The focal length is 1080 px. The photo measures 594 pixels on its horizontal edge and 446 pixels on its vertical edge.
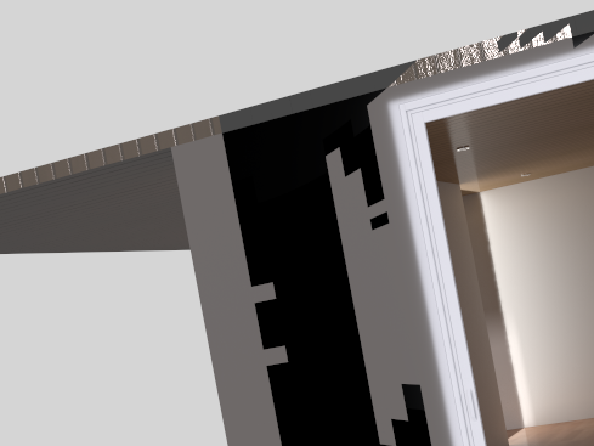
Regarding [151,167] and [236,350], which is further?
[151,167]

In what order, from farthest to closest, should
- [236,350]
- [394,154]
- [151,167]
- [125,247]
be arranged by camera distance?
1. [125,247]
2. [151,167]
3. [236,350]
4. [394,154]

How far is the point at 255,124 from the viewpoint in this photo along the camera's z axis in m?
6.08

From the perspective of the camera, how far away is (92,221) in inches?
347

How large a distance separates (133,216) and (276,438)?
11.2ft

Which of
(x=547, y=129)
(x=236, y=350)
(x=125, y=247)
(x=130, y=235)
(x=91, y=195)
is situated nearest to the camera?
(x=236, y=350)

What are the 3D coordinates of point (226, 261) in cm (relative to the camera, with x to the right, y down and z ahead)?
(-40, 22, 615)

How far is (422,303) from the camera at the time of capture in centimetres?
563

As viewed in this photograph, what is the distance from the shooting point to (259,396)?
605 centimetres

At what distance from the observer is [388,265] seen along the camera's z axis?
225 inches

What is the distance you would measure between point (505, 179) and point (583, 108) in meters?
3.70

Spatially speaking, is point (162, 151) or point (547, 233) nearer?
point (162, 151)

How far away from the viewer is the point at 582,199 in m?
11.6

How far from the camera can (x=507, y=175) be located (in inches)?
429

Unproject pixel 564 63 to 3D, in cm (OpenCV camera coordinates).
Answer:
(132, -79, 533)

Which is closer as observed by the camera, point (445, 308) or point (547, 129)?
point (445, 308)

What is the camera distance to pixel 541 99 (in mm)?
6875

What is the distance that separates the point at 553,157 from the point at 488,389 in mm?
2344

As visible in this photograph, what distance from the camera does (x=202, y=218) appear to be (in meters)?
6.22

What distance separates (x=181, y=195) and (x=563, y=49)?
2.30m

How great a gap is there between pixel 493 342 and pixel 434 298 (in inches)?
260

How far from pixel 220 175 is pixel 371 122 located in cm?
95

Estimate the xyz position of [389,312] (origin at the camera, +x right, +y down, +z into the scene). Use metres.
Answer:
(0.49, 0.48, 5.71)
